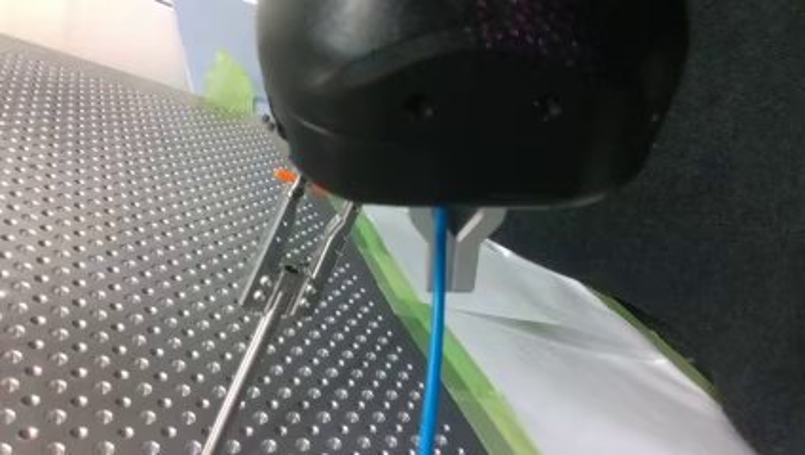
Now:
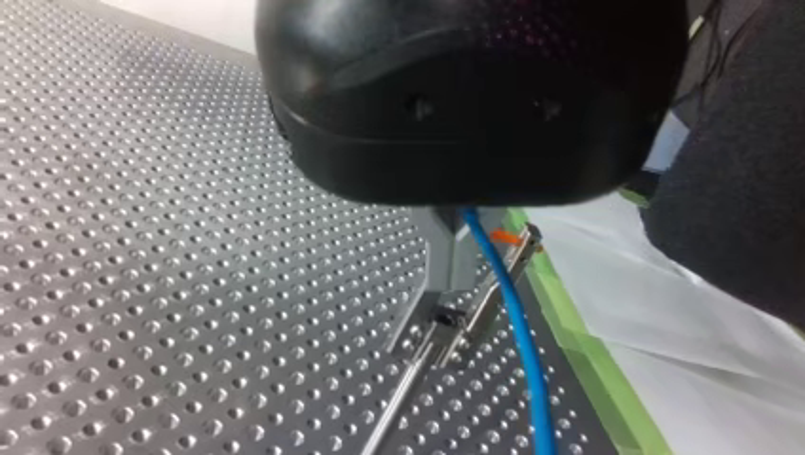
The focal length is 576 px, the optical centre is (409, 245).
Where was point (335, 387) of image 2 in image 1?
[179, 366]
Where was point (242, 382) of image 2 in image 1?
[76, 369]
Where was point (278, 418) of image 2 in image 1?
[120, 399]
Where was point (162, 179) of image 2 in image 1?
out of view
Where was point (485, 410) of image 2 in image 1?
[330, 373]
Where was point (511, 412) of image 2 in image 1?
[355, 372]
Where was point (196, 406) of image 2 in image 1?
[27, 396]
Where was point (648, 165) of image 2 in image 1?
hidden
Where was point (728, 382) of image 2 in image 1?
[537, 331]
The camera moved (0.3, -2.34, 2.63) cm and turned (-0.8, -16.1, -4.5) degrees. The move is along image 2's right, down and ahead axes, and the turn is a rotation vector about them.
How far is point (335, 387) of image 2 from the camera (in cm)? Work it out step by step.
In image 1: (179, 366)
Lens distortion: small
With the camera's turn undone = (179, 366) rotated by (0.8, 16.1, 4.5) degrees = (344, 339)
Disparity in y = 339 - 387 = -48 px
Pixels from centre = 339 - 245 = 94 px
Depth = (focal length * move down - pixels from centre * move ahead) / disparity = (576 * (-2.34) - 94 * 2.63) / (-48) = (-1347.84 - 247.22) / (-48) = -1595.06 / (-48) = 33.2 cm
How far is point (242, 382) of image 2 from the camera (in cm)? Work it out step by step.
In image 1: (76, 369)
Lens distortion: small
With the camera's turn undone = (76, 369) rotated by (0.8, 16.1, 4.5) degrees = (259, 330)
Disparity in y = 330 - 382 = -52 px
Pixels from centre = 330 - 245 = 85 px
Depth = (focal length * move down - pixels from centre * move ahead) / disparity = (576 * (-2.34) - 85 * 2.63) / (-52) = (-1347.84 - 223.55) / (-52) = -1571.39 / (-52) = 30.2 cm
